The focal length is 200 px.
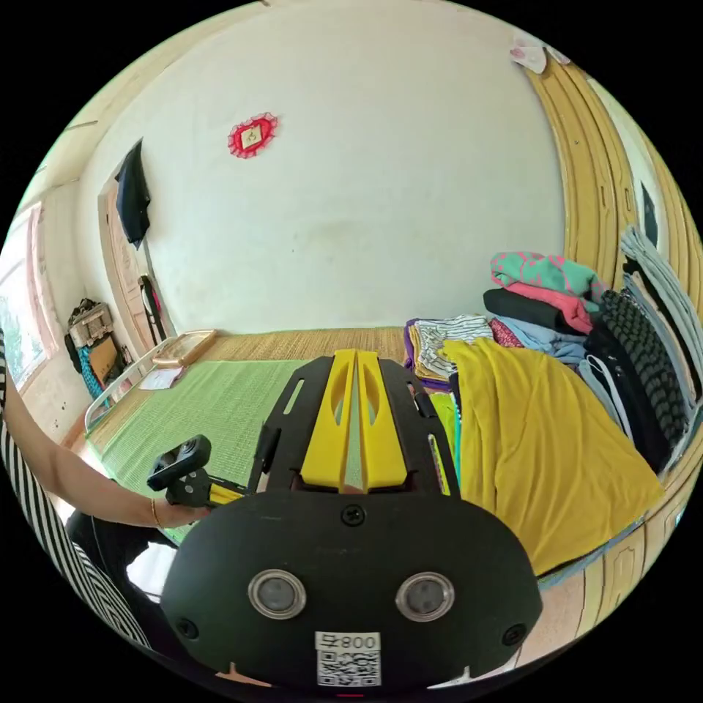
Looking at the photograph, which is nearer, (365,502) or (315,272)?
(365,502)

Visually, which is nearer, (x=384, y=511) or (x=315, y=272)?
(x=384, y=511)

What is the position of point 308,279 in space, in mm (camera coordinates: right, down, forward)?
(-246, -410, 1017)

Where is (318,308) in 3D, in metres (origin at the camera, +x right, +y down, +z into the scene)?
(-0.208, -0.272, 1.111)

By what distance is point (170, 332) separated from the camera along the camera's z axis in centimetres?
133.4

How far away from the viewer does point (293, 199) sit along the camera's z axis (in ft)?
2.559

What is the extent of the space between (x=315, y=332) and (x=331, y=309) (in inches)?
6.82

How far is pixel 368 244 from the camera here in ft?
2.893

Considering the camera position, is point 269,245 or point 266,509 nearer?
point 266,509

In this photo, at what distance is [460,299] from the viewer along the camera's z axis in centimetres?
95.7

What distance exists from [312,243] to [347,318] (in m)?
0.441

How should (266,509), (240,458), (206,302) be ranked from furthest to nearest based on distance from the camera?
(206,302), (240,458), (266,509)

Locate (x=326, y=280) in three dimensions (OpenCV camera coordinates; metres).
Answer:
(-0.152, -0.399, 1.011)

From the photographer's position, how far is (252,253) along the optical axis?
3.124ft

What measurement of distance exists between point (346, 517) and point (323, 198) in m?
1.067

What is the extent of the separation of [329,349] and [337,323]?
0.215m

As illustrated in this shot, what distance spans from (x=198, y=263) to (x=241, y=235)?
15.75 inches

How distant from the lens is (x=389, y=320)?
1092mm

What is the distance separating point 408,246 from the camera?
2.815ft

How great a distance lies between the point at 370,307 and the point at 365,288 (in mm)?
111

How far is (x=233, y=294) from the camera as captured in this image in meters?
1.106

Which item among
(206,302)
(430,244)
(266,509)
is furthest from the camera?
(206,302)

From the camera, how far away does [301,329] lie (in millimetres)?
1204
